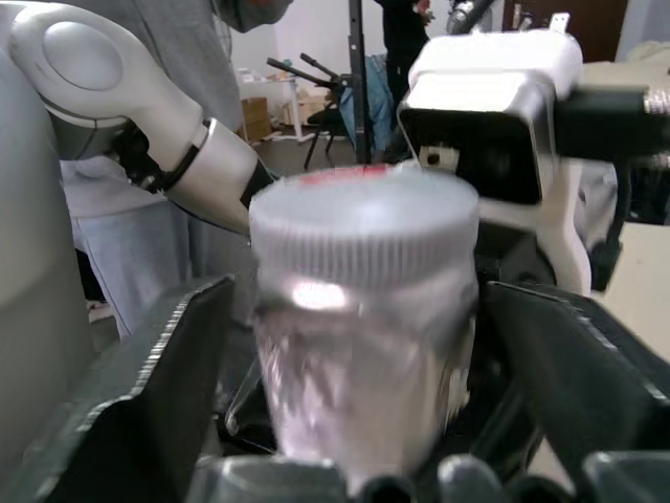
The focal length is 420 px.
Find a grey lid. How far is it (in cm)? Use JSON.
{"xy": [357, 233], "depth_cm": 7.8}
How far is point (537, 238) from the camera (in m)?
0.126
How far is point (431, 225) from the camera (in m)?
0.084
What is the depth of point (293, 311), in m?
0.084
